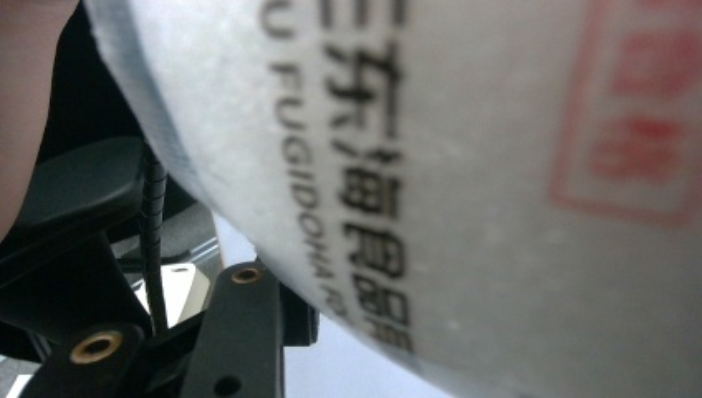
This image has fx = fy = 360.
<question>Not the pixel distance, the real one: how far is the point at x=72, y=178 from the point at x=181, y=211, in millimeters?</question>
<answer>1131 millimeters</answer>
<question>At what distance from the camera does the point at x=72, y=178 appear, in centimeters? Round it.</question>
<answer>24 centimeters</answer>
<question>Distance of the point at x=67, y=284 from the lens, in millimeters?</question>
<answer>257 millimeters</answer>
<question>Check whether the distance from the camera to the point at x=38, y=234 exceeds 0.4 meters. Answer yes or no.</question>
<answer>no</answer>
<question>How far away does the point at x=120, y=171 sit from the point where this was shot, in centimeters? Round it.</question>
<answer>24 centimeters</answer>
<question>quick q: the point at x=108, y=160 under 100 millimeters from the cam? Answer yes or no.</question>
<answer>no</answer>
